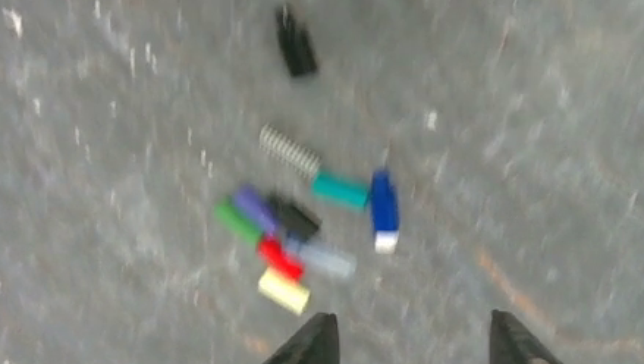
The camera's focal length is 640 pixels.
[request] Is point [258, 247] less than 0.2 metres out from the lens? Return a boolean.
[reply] false
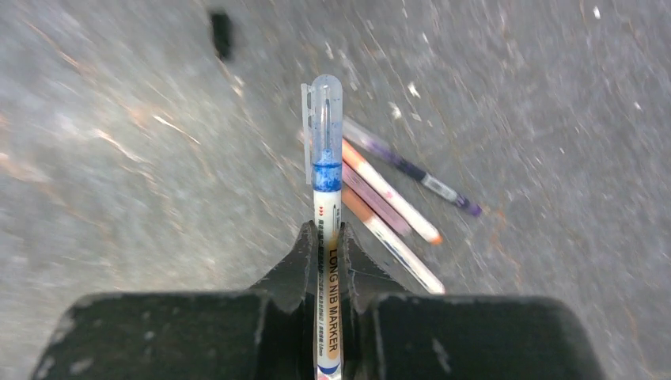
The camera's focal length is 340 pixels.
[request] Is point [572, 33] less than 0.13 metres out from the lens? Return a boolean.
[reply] false
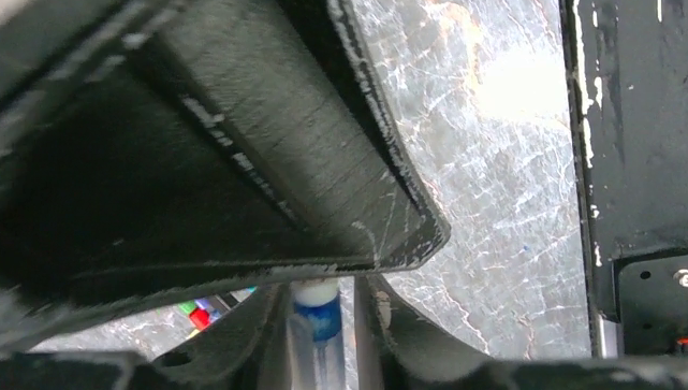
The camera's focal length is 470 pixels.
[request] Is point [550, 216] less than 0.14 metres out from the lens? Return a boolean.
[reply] false
